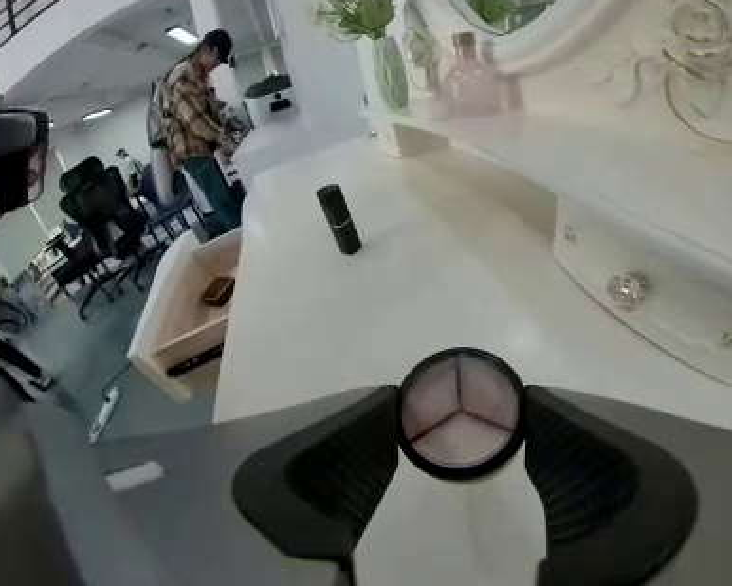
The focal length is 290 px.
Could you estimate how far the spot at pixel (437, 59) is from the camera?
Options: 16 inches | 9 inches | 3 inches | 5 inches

16 inches

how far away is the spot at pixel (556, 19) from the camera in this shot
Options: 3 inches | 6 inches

6 inches

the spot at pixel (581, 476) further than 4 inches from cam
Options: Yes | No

No

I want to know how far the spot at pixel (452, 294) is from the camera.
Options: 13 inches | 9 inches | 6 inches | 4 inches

9 inches

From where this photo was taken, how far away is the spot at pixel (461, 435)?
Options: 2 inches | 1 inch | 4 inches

4 inches

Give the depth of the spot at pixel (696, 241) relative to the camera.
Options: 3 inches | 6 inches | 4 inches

3 inches

